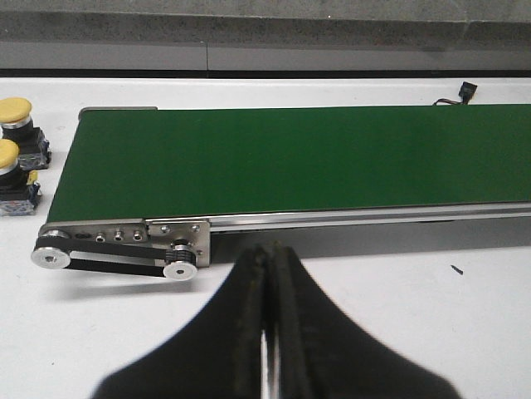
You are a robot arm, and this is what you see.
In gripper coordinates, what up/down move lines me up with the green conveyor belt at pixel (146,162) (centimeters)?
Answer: Down: 4.5 centimeters
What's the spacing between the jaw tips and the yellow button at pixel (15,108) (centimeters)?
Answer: About 40.8 centimeters
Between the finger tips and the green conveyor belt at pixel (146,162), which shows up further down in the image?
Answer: The finger tips
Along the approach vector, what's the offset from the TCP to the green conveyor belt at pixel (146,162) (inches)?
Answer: About 10.6 inches
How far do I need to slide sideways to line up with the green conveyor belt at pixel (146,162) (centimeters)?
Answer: Left: 10.8 centimeters
